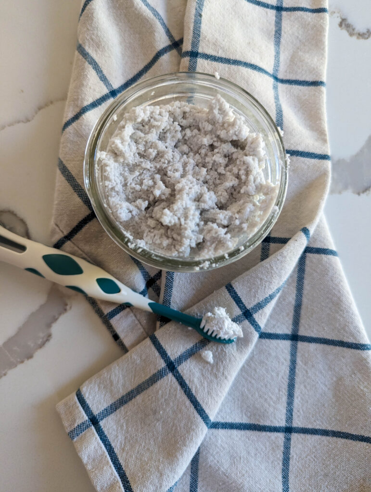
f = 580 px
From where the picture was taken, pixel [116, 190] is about 25.2 centimeters away.
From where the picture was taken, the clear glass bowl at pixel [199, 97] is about 27.8 centimeters away.
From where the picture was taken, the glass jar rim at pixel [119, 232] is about 25.5 centimeters away.
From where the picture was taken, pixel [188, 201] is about 24.2 centimeters away.
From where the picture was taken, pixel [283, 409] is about 29.0 centimeters away.
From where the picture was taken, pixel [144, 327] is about 29.1 centimeters away.
